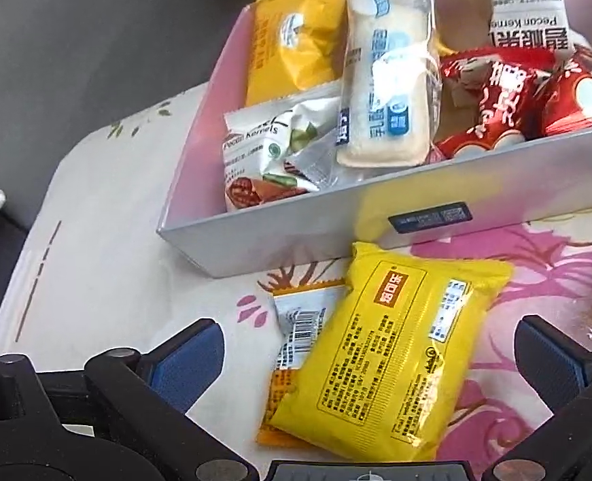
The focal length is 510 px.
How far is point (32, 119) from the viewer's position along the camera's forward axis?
1.740ft

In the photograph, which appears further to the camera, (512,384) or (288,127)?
(288,127)

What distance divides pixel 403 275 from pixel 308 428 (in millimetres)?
64

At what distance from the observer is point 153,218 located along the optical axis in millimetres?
322

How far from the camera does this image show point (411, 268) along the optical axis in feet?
0.589

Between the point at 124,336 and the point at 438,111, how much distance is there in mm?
207

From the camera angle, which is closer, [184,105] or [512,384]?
[512,384]

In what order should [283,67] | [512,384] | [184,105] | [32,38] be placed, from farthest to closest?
[32,38], [184,105], [283,67], [512,384]

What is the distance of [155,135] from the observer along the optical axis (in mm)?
378

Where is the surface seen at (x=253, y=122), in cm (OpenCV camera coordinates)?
(-2.2, -5.9, 25.1)

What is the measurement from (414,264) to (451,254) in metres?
0.025

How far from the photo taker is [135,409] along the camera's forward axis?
7.6 cm

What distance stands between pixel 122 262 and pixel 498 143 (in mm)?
238

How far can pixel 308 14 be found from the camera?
27.3 centimetres

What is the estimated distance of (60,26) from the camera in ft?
1.856

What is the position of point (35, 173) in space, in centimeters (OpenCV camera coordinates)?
(-30.6, -7.0, 53.1)

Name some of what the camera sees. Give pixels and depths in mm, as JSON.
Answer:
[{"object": "yellow packet", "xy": [395, 358], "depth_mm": 163}]

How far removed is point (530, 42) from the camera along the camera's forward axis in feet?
0.613
